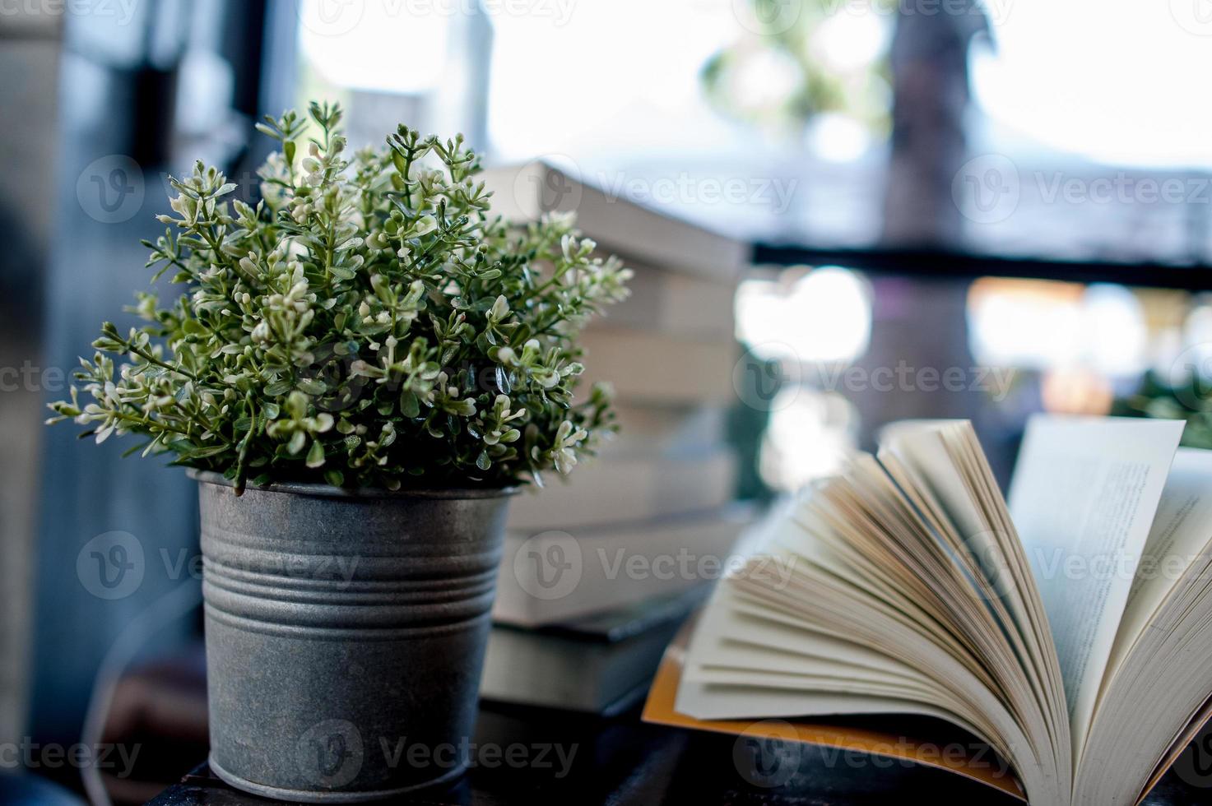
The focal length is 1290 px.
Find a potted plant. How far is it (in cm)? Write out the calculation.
Location: (350, 437)
Edges: (331, 796), (336, 108)
Apparent span = √((336 - 331)² + (796 - 108)²) = 688 px
Actual span ≈ 24.5 cm
Distance from the camera = focal length · actual span / apparent span = 1290 · 24.5 / 688 = 45.9 cm
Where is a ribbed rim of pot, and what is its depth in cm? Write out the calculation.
Location: (358, 493)
Edges: (186, 473), (515, 493)
Apparent span = √((515 - 186)² + (493 - 473)²) = 330 px
Actual span ≈ 11.7 cm
Distance from the camera = focal length · actual span / apparent span = 1290 · 11.7 / 330 = 45.7 cm
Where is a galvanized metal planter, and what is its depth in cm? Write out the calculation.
Location: (345, 634)
Edges: (305, 799), (381, 491)
Apparent span = √((381 - 305)² + (799 - 491)²) = 317 px
Actual span ≈ 11.3 cm
Distance from the camera = focal length · actual span / apparent span = 1290 · 11.3 / 317 = 46.0 cm
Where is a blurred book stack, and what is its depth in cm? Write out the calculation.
Location: (643, 478)
Edges: (589, 706), (661, 216)
Apparent span = √((661 - 589)² + (706 - 216)²) = 495 px
Actual span ≈ 26.4 cm
Distance from the camera = focal length · actual span / apparent span = 1290 · 26.4 / 495 = 68.8 cm
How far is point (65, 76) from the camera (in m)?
0.843
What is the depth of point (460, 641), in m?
0.479
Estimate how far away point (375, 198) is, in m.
0.500
